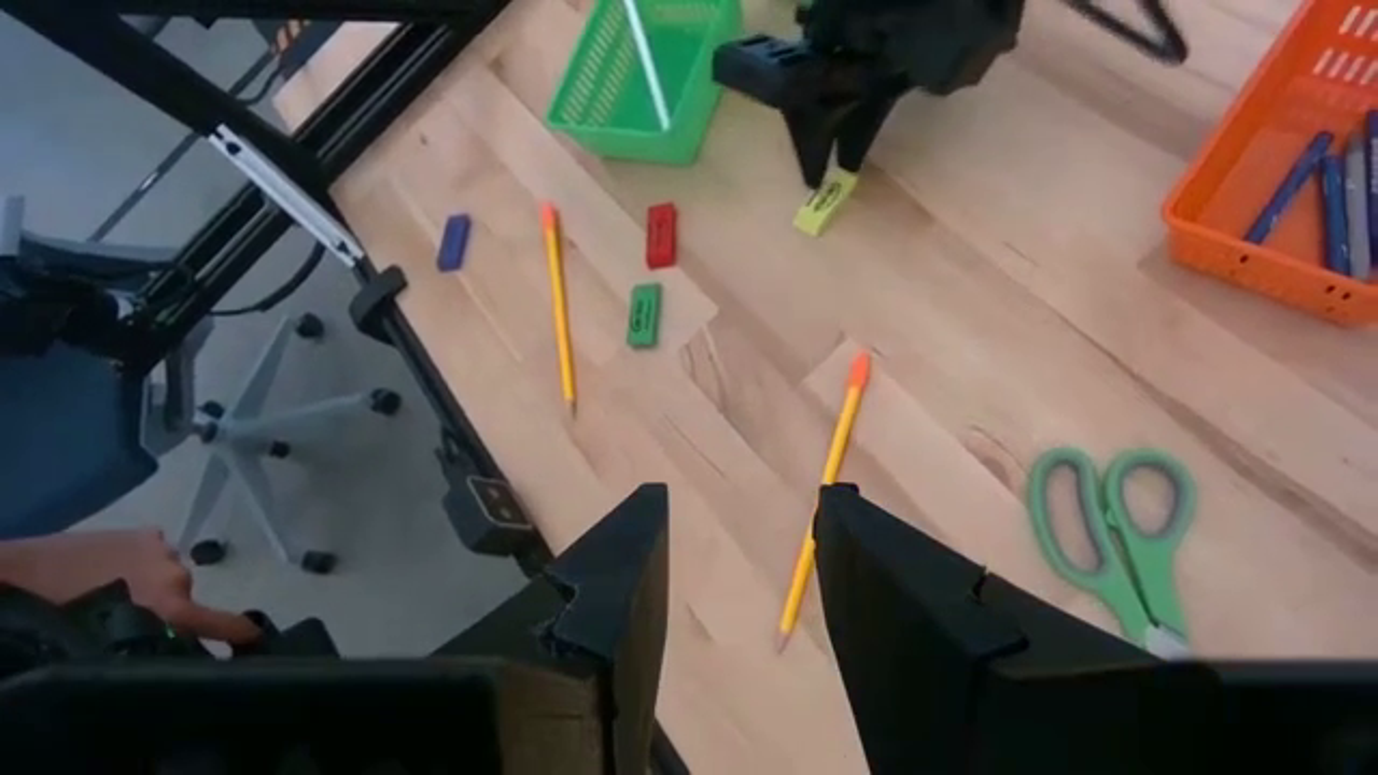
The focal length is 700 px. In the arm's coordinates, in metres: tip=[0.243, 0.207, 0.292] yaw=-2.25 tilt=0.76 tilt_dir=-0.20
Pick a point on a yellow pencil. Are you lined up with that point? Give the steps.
Yellow pencil: at (858, 375)
Spot straight below the gripper: (928, 583)
Error right in the image ≈ -0.030 m
Error up in the image ≈ 0.123 m
Image right, in the arm's axes = (cos(yaw), sin(yaw)) = (cos(-2.25), sin(-2.25)) = (-0.628, -0.778)
Image up, in the arm's axes = (-sin(yaw), cos(yaw)) = (0.778, -0.628)
Move = error right × image right + error up × image up = -0.030 × (-0.628, -0.778) + 0.123 × (0.778, -0.628) = (0.115, -0.054) m
New position = tip + move = (0.243, 0.207) + (0.115, -0.054) = (0.358, 0.153) m
Length of the move = √(0.115² + (-0.054)²) = 0.127 m
Lined up (within 0.02 m)? 0.127 ≥ 0.02, so no
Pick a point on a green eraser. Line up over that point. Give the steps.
Green eraser: at (642, 323)
Spot straight below the gripper: (928, 583)
Error right in the image ≈ -0.175 m
Error up in the image ≈ 0.179 m
Image right, in the arm's axes = (cos(yaw), sin(yaw)) = (cos(-2.25), sin(-2.25)) = (-0.628, -0.778)
Image up, in the arm's axes = (-sin(yaw), cos(yaw)) = (0.778, -0.628)
Move = error right × image right + error up × image up = -0.175 × (-0.628, -0.778) + 0.179 × (0.778, -0.628) = (0.249, 0.024) m
New position = tip + move = (0.243, 0.207) + (0.249, 0.024) = (0.492, 0.231) m
Length of the move = √(0.249² + 0.024²) = 0.250 m
Lined up before the move (within 0.02 m)? 0.250 ≥ 0.02, so no
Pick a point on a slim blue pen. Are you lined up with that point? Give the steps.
Slim blue pen: at (1308, 160)
Spot straight below the gripper: (928, 583)
Error right in the image ≈ 0.212 m
Error up in the image ≈ 0.215 m
Image right, in the arm's axes = (cos(yaw), sin(yaw)) = (cos(-2.25), sin(-2.25)) = (-0.628, -0.778)
Image up, in the arm's axes = (-sin(yaw), cos(yaw)) = (0.778, -0.628)
Move = error right × image right + error up × image up = 0.212 × (-0.628, -0.778) + 0.215 × (0.778, -0.628) = (0.034, -0.300) m
New position = tip + move = (0.243, 0.207) + (0.034, -0.300) = (0.277, -0.093) m
Length of the move = √(0.034² + (-0.300)²) = 0.302 m
Lined up (within 0.02 m)? 0.302 ≥ 0.02, so no
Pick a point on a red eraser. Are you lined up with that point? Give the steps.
Red eraser: at (662, 214)
Spot straight below the gripper: (928, 583)
Error right in the image ≈ -0.163 m
Error up in the image ≈ 0.266 m
Image right, in the arm's axes = (cos(yaw), sin(yaw)) = (cos(-2.25), sin(-2.25)) = (-0.628, -0.778)
Image up, in the arm's axes = (-sin(yaw), cos(yaw)) = (0.778, -0.628)
Move = error right × image right + error up × image up = -0.163 × (-0.628, -0.778) + 0.266 × (0.778, -0.628) = (0.309, -0.040) m
New position = tip + move = (0.243, 0.207) + (0.309, -0.040) = (0.552, 0.167) m
Length of the move = √(0.309² + (-0.040)²) = 0.312 m
Lined up (within 0.02 m)? 0.312 ≥ 0.02, so no
